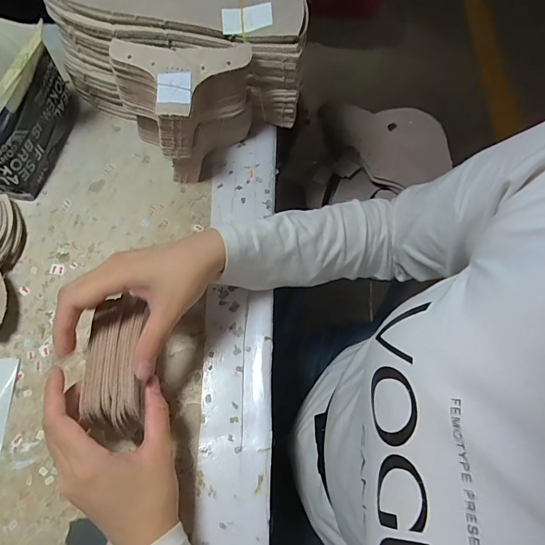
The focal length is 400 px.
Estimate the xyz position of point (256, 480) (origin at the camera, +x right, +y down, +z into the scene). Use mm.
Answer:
(-15, 172, 312)

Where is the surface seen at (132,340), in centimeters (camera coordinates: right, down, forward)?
(-11.0, 5.4, 29.7)

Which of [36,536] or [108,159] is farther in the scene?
[108,159]

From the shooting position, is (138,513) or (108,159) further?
(108,159)

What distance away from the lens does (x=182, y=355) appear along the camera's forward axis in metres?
0.355

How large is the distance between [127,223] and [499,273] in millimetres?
338

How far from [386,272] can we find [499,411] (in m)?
0.234

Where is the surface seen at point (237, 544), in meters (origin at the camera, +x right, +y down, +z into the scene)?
(-0.029, 0.214, 0.292)

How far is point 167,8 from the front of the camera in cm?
37.5

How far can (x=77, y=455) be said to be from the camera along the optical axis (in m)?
0.238

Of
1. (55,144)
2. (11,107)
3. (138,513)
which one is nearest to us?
(138,513)

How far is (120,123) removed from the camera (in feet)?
1.507

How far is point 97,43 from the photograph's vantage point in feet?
1.296

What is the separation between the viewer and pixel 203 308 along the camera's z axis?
0.375m

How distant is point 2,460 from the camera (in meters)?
0.309

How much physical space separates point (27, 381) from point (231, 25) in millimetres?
372

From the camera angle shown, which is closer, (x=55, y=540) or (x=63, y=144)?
(x=55, y=540)

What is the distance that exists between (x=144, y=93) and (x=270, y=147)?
0.480ft

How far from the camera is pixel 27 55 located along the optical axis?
1.147 ft

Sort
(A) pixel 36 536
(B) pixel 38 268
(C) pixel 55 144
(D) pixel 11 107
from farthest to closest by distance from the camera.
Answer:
(C) pixel 55 144 > (B) pixel 38 268 > (D) pixel 11 107 > (A) pixel 36 536

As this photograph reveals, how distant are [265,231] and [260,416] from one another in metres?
0.159

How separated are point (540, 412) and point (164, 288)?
22.7 cm

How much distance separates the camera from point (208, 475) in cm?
31.1
